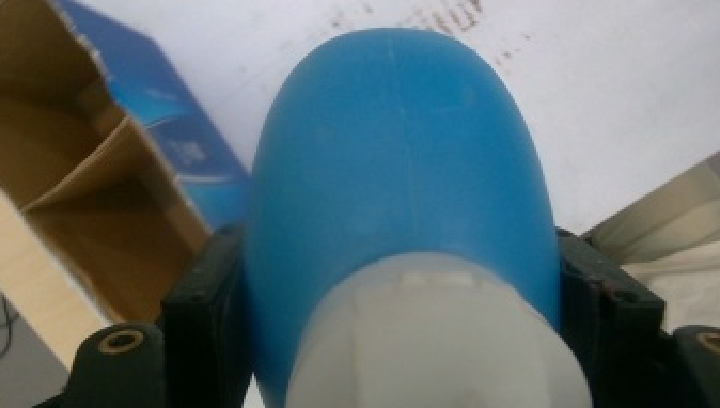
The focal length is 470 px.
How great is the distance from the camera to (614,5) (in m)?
0.435

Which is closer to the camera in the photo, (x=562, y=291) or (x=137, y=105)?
(x=562, y=291)

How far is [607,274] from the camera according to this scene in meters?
0.084

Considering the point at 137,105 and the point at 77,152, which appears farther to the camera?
the point at 77,152

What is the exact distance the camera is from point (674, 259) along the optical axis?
589 mm

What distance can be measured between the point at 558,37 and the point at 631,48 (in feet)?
0.226

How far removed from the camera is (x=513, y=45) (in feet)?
1.440

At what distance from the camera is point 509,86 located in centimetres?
44.5

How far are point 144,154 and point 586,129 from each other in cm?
40.3

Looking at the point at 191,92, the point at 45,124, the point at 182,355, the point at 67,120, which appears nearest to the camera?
the point at 182,355

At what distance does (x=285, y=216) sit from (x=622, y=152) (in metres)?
0.465

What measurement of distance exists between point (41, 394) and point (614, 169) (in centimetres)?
153.0

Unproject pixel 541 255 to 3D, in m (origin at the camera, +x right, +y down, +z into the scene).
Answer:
(0.032, 0.009, 0.083)

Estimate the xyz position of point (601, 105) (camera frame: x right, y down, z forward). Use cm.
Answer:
(22.8, -9.3, 44.9)

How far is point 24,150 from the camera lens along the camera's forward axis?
0.319 meters

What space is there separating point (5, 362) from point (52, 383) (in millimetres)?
144

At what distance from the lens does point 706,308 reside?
0.537m

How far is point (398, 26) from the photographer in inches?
17.07

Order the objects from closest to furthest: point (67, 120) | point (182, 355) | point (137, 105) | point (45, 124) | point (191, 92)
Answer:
point (182, 355) < point (137, 105) < point (45, 124) < point (67, 120) < point (191, 92)

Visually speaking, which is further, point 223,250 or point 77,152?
point 77,152

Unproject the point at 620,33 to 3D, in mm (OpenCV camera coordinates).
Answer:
(240, -157, 439)

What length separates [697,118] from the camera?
453mm

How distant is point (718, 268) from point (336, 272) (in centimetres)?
67.1
